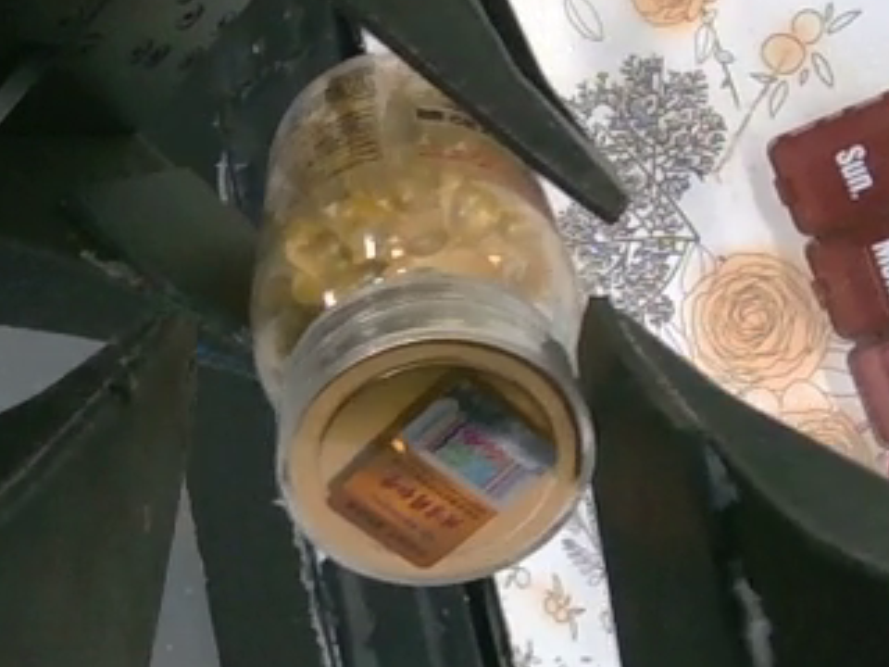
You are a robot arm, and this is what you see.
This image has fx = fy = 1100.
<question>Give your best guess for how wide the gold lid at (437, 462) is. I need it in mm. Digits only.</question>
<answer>38</answer>
